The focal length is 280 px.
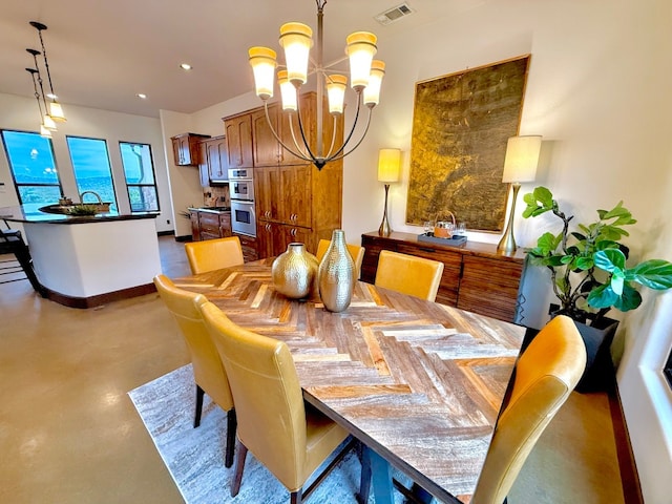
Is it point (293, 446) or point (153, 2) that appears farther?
point (153, 2)

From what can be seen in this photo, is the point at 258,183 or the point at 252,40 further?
the point at 258,183

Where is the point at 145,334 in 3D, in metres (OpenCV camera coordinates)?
(-1.79, 0.77, 2.61)

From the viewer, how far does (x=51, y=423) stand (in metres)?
1.64

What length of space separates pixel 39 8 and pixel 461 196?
167 inches

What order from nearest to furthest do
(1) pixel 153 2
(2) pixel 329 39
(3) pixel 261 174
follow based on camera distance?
(1) pixel 153 2 < (2) pixel 329 39 < (3) pixel 261 174

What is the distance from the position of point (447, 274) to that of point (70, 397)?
290cm

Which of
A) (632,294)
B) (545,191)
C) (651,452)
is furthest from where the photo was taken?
(545,191)

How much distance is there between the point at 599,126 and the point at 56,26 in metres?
5.02

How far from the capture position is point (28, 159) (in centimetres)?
541

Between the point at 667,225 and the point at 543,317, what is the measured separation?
113cm

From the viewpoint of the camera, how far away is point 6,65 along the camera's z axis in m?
3.79

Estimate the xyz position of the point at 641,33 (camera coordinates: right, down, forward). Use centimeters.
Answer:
(199, -143, 181)

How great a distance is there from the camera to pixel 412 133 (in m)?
2.91

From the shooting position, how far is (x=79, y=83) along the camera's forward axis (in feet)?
14.7

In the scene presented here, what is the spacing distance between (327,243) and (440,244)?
100 cm

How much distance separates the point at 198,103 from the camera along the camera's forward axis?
18.2 feet

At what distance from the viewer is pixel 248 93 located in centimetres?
483

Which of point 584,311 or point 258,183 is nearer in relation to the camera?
point 584,311

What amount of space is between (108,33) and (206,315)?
12.3 ft

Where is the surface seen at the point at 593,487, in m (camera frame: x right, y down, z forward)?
(1.25, 1.14, 1.35)

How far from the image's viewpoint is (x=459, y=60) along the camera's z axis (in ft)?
8.38

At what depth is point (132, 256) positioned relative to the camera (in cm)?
337
